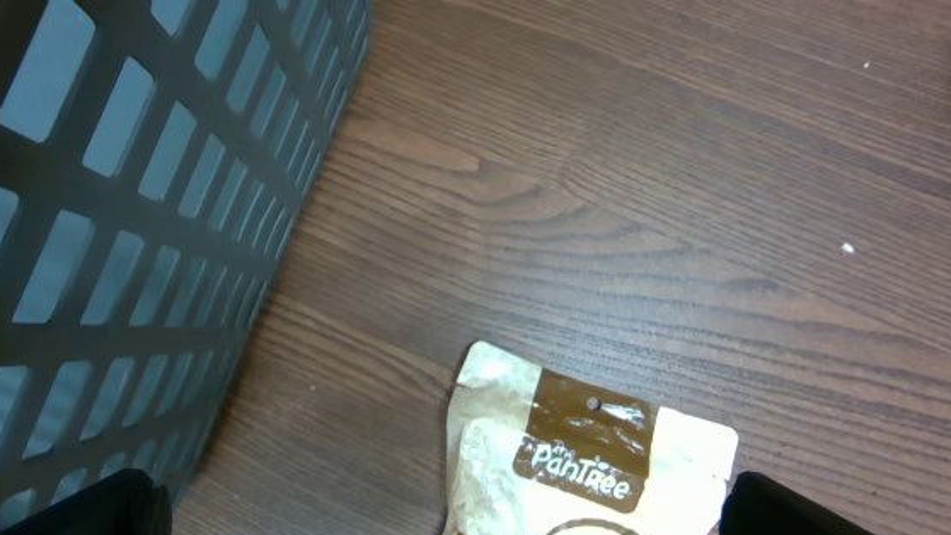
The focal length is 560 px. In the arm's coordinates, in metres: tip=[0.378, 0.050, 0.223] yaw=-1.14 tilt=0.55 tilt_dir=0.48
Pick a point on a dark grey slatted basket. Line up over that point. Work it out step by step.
Dark grey slatted basket: at (108, 128)
Going straight down, the gripper lands at: (438, 404)
Error right in the picture: about -0.072 m
Error up in the picture: about 0.076 m
Picture right, in the arm's axes = (cos(yaw), sin(yaw)) = (cos(-1.14), sin(-1.14)) = (0.418, -0.909)
Picture up, in the arm's axes = (-sin(yaw), cos(yaw)) = (0.909, 0.418)
Move = error right * picture right + error up * picture up = -0.072 * (0.418, -0.909) + 0.076 * (0.909, 0.418) = (0.039, 0.097) m
Goal = tip + move = (0.378, 0.050) + (0.039, 0.097) = (0.417, 0.147) m
Length of the move = sqrt(0.039^2 + 0.097^2) = 0.105 m
Lined up to begin with (within 0.02 m)? 0.105 >= 0.02, so no
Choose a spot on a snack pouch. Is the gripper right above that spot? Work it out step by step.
Snack pouch: at (588, 471)
Going straight down, the gripper lands at: (438, 404)
Error right in the picture: about 0.082 m
Error up in the picture: about -0.033 m
Picture right, in the arm's axes = (cos(yaw), sin(yaw)) = (cos(-1.14), sin(-1.14)) = (0.418, -0.909)
Picture up, in the arm's axes = (-sin(yaw), cos(yaw)) = (0.909, 0.418)
Move = error right * picture right + error up * picture up = 0.082 * (0.418, -0.909) + (-0.033) * (0.909, 0.418) = (0.004, -0.088) m
Goal = tip + move = (0.378, 0.050) + (0.004, -0.088) = (0.382, -0.038) m
Length of the move = sqrt(0.004^2 + (-0.088)^2) = 0.088 m
Lined up (within 0.02 m)? 0.088 >= 0.02, so no
